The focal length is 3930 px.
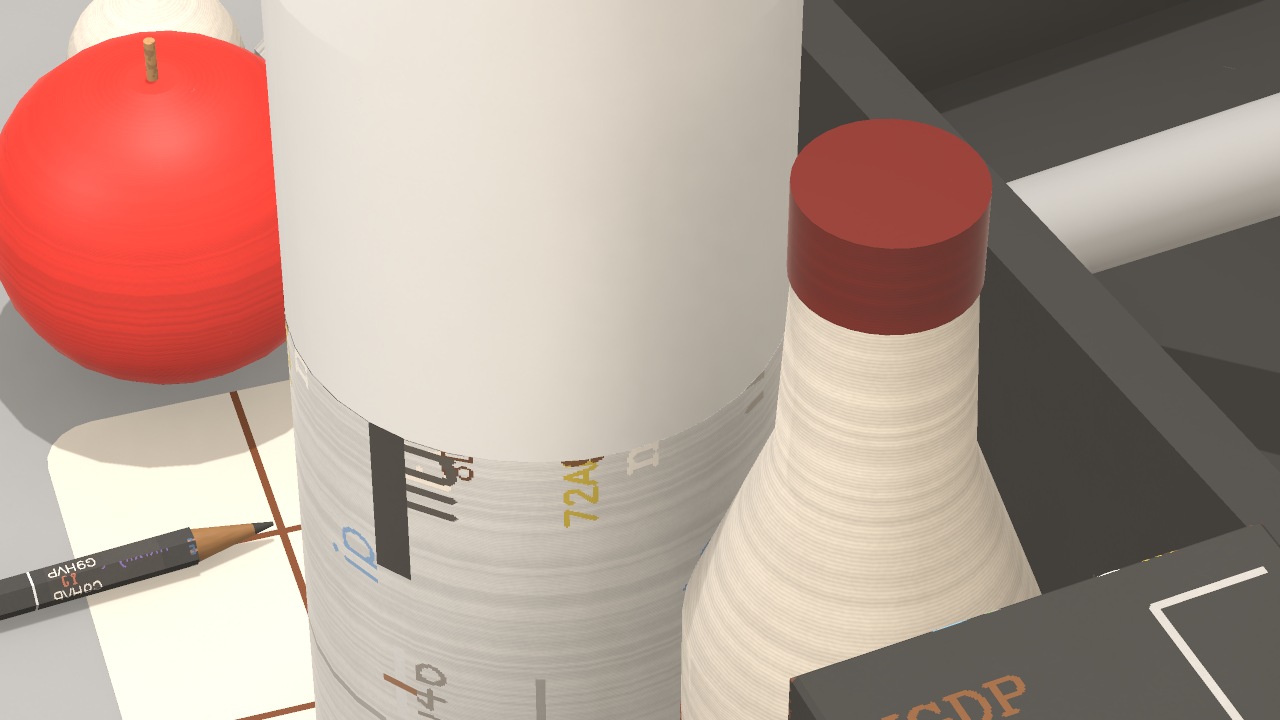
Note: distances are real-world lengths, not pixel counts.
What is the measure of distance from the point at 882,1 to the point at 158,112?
18.8 centimetres

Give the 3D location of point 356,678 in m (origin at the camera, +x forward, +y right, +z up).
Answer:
(0.705, -0.051, -0.057)

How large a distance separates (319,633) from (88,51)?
20.4 cm

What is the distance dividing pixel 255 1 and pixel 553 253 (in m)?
0.393

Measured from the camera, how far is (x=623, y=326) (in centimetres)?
63.1

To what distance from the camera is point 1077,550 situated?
0.750m

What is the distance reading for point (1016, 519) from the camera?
2.524 ft

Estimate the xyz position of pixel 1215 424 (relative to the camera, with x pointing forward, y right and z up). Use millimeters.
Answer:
(706, 103, -12)

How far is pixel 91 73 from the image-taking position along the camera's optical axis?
0.856 m

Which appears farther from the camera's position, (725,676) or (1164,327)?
(1164,327)

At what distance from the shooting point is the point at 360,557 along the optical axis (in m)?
0.680

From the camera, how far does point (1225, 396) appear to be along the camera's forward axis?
883 millimetres

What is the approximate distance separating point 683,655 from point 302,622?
0.669ft

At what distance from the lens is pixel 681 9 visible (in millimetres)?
599

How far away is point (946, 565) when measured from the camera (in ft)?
2.014

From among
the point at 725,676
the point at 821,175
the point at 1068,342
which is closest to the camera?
the point at 821,175

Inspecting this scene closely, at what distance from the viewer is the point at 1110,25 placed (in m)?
0.981

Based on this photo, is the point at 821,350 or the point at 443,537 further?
the point at 443,537

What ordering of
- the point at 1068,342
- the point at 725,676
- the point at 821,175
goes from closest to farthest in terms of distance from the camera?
1. the point at 821,175
2. the point at 725,676
3. the point at 1068,342

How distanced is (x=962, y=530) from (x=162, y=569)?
27.3cm

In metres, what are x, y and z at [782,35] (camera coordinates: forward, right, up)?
(0.620, 0.022, 0.051)

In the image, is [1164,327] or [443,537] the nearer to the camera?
[443,537]

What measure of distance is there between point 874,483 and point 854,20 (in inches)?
13.65
